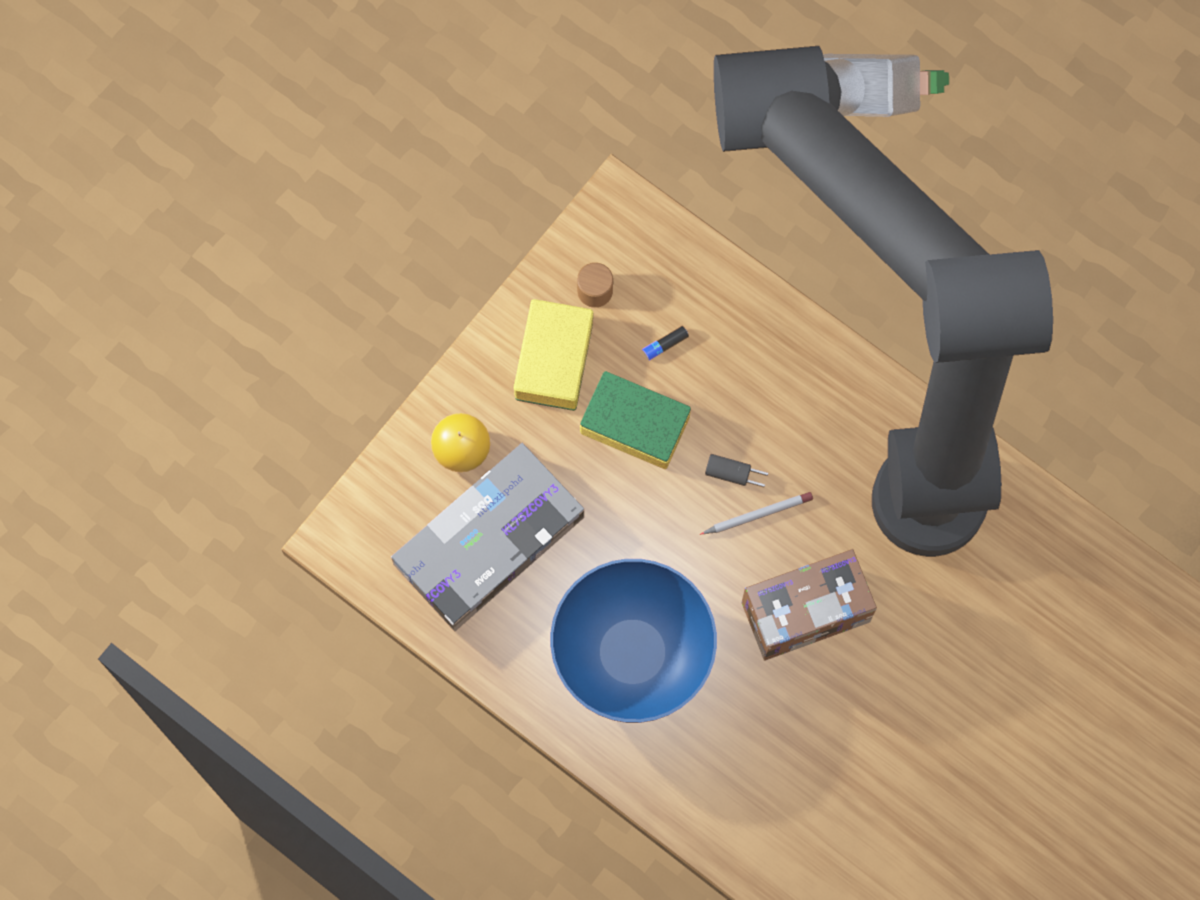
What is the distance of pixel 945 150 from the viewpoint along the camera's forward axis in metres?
3.817

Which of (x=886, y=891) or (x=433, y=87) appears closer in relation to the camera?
(x=886, y=891)

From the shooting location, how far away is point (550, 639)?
107.12 inches

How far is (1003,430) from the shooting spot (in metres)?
3.708

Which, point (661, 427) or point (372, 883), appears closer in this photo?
point (372, 883)

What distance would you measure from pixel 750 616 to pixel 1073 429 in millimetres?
1083

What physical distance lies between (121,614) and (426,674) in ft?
1.361

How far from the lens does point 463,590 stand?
2.761m

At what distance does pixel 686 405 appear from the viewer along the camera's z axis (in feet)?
9.241

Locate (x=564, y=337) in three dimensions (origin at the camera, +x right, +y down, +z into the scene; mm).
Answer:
(-37, -117, 2831)

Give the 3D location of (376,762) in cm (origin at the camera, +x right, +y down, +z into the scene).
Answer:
(-29.3, 41.0, 358.2)

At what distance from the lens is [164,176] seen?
3.801 meters

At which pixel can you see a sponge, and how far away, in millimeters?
(553,355), 2826 millimeters

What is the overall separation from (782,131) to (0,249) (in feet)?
5.289

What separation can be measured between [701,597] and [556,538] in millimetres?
169

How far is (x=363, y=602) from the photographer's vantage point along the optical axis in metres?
2.796

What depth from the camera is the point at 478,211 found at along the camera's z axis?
149.20 inches

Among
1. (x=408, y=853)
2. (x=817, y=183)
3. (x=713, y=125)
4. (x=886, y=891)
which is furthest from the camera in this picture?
(x=713, y=125)

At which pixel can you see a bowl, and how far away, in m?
(633,640), 2.783 m
